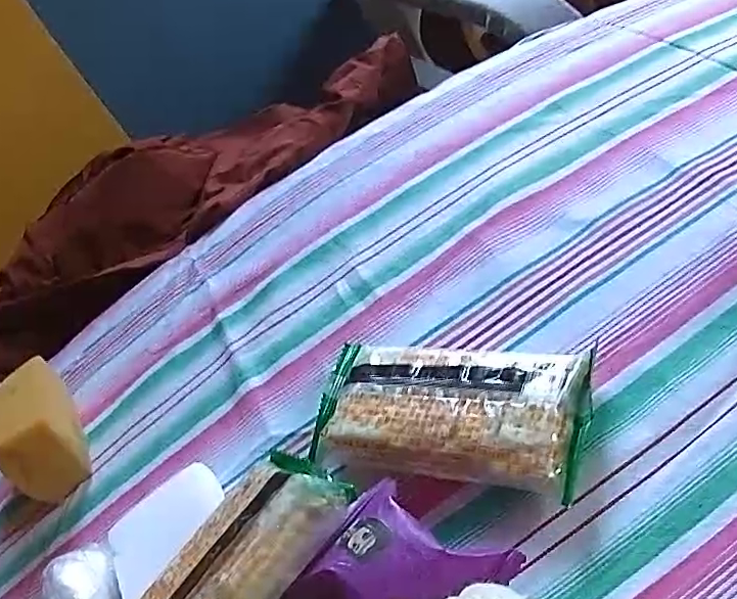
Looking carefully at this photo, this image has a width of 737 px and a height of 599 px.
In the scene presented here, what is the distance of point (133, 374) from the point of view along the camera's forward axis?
35.5cm

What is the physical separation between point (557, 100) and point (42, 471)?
358mm

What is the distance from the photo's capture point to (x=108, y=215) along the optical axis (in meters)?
0.507

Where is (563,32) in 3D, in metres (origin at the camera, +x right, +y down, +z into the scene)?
(0.135, -0.204, 0.421)

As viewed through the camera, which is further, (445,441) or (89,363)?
(89,363)

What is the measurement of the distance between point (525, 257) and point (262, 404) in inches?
5.41

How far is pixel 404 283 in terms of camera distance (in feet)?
0.982

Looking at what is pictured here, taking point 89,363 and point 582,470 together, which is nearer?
point 582,470

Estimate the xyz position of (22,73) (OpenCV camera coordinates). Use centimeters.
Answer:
(-48.9, -35.0, 76.6)

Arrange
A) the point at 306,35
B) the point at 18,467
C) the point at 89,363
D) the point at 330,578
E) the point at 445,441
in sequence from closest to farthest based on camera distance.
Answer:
the point at 330,578, the point at 445,441, the point at 18,467, the point at 89,363, the point at 306,35

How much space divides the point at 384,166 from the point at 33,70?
2.223 feet

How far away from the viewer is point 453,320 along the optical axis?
26.8 cm

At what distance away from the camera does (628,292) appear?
0.238 m

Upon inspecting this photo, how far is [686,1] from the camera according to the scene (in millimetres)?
396

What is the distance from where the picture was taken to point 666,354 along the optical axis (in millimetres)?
211

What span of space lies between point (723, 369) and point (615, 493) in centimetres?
6.1

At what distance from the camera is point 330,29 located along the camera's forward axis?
0.867 meters

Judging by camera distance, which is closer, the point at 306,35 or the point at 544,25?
the point at 544,25

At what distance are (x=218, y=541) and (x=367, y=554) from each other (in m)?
0.051

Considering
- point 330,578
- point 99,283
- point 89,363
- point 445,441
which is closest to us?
point 330,578

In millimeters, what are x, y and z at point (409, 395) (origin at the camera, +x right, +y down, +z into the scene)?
(15, 35, 226)

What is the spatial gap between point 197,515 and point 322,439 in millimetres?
61

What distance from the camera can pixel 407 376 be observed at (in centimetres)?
23.3
